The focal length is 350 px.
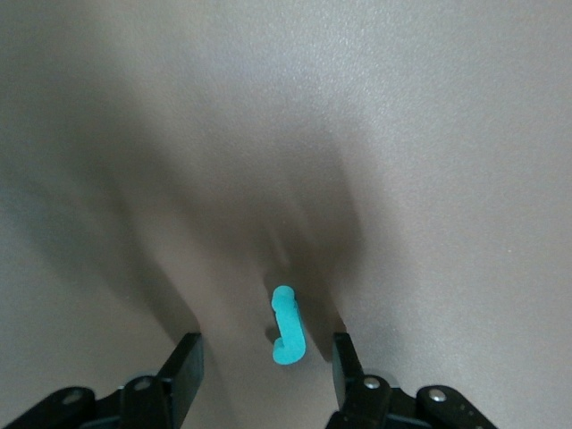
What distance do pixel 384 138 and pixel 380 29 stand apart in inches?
1.50

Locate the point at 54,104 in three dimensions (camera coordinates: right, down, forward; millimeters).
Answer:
(-90, -44, 132)

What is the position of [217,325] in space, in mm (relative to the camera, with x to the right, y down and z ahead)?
(-32, 48, 154)

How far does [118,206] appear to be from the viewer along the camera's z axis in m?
0.142

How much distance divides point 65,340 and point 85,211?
6.5 centimetres

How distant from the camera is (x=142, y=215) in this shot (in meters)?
0.142

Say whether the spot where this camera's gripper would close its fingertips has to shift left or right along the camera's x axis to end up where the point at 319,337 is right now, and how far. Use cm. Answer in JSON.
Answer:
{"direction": "right", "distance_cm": 2.4}

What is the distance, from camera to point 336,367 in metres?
0.139

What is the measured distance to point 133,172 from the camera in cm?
13.8

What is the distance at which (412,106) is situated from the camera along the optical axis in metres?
0.128

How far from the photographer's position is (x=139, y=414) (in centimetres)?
9.2

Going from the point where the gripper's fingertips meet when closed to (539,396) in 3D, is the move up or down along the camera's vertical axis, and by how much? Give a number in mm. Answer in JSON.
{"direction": "down", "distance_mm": 19}

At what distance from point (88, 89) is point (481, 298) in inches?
7.06

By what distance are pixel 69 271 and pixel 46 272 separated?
0.011 meters

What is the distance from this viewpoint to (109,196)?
14.1 centimetres

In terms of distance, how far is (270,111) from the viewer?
13.0cm

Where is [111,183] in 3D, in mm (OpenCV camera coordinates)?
(-72, -14, 139)

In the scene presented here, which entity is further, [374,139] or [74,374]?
[74,374]

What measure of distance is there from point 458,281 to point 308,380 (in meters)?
0.080

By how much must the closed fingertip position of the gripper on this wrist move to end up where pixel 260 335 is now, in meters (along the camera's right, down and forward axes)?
(-0.002, -0.010, -0.009)

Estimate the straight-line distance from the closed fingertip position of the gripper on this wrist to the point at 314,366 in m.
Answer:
0.024

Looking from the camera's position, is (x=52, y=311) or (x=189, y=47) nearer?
(x=189, y=47)

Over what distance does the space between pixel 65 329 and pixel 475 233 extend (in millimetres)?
184

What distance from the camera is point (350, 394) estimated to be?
4.23 inches
